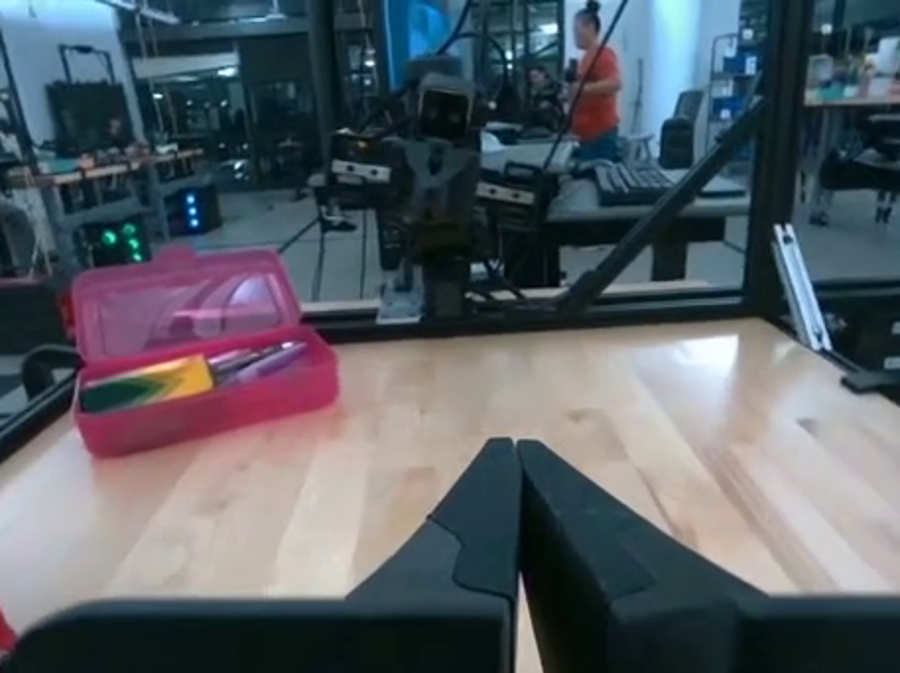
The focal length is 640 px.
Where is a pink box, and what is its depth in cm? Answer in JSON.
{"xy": [182, 305], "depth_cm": 65.7}
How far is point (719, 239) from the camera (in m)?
1.068
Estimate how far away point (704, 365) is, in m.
0.599
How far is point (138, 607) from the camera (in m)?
0.036
